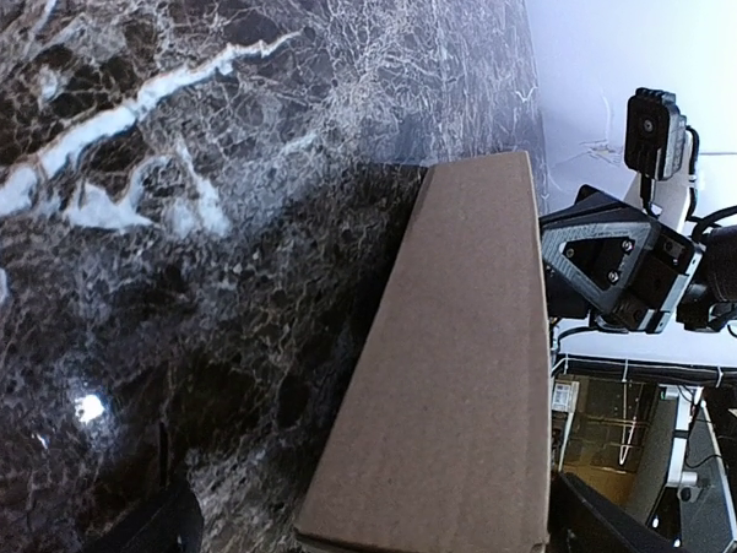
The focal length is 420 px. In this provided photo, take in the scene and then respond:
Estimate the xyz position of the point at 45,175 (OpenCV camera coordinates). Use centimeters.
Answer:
(-6.2, -2.0, 6.3)

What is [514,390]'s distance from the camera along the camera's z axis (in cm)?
9.5

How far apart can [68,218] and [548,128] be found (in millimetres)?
726

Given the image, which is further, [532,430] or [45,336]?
[532,430]

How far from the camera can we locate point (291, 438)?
12.9 centimetres

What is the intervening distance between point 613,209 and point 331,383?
195 millimetres

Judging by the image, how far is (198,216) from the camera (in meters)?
0.10

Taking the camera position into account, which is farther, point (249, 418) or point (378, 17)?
point (378, 17)

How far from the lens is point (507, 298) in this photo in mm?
121

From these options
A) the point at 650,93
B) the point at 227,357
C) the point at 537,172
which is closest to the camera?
the point at 227,357

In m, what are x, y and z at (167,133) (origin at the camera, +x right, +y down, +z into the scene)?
(-0.047, -0.034, 0.087)

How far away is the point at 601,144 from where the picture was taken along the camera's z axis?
2.001ft

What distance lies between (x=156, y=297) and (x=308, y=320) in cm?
5.7

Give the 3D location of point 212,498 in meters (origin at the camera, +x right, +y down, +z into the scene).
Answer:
(-0.043, 0.062, 0.101)

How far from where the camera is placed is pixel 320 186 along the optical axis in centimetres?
13.7

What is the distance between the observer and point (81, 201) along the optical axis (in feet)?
0.23

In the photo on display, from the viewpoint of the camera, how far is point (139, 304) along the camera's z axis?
8.4cm

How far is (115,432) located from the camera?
0.08m

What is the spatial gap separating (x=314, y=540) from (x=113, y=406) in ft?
0.17

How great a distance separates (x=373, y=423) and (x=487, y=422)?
0.089 ft

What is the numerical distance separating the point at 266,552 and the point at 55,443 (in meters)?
0.09

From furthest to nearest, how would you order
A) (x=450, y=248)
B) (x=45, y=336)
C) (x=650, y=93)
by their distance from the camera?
(x=650, y=93)
(x=450, y=248)
(x=45, y=336)

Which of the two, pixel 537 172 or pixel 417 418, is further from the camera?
pixel 537 172
